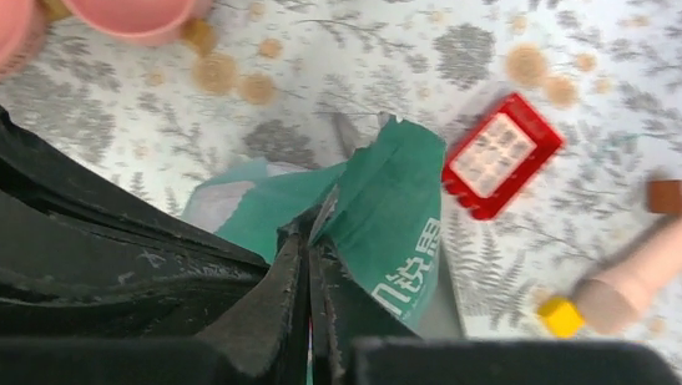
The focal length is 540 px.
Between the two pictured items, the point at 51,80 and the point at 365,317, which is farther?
the point at 51,80

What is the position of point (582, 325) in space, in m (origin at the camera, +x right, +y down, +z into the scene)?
(0.218, 0.121, 0.502)

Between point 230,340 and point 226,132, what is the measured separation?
0.416 meters

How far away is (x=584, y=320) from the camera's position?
0.488 meters

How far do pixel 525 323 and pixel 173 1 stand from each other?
1.392 feet

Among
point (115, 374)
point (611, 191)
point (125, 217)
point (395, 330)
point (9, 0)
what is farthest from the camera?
point (611, 191)

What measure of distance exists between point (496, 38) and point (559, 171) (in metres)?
0.138

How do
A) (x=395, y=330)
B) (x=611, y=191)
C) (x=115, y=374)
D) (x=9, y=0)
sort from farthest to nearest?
(x=611, y=191) > (x=9, y=0) > (x=395, y=330) > (x=115, y=374)

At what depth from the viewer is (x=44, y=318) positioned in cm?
9.6

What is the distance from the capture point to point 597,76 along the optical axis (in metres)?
0.519

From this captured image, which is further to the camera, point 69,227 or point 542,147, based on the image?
point 542,147

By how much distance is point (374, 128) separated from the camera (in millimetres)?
493

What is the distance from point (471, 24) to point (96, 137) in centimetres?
35.7

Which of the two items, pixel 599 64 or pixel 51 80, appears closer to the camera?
pixel 51 80

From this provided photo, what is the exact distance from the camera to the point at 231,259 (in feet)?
0.445

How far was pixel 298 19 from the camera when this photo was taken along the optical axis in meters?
0.486

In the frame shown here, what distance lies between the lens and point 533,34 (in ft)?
1.680

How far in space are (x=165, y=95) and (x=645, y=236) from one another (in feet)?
1.522

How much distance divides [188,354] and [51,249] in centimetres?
6.1

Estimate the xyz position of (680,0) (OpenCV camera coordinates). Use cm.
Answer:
(32.8, -18.7, 53.1)

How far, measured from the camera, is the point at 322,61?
48.8cm

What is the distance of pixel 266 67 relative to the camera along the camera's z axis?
0.481 metres

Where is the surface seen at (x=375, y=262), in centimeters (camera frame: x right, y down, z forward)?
(0.9, 1.9, 15.2)
